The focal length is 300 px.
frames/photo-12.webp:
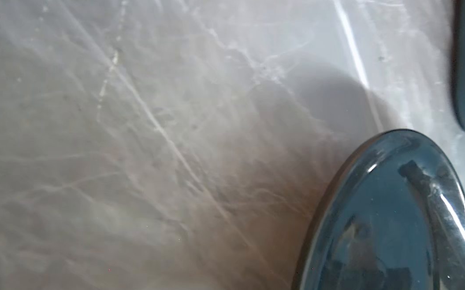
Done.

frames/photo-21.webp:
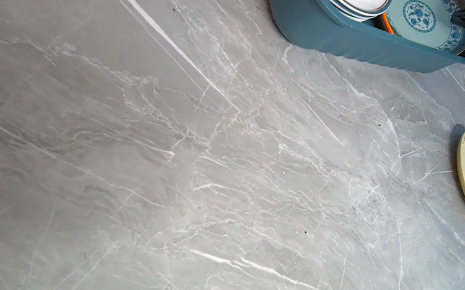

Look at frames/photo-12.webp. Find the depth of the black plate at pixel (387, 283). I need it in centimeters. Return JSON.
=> {"value_cm": 13.1}
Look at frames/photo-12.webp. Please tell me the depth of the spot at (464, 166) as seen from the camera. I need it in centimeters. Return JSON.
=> {"value_cm": 22.3}
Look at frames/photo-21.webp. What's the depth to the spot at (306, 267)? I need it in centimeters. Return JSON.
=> {"value_cm": 25.4}
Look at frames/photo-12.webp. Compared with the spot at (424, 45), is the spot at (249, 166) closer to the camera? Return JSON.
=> {"value": true}
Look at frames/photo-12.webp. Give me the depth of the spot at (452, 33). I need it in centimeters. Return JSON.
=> {"value_cm": 22.9}
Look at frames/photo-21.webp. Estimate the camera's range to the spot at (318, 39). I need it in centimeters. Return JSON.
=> {"value_cm": 28.8}
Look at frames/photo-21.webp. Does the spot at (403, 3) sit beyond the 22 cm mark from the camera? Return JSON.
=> {"value": true}
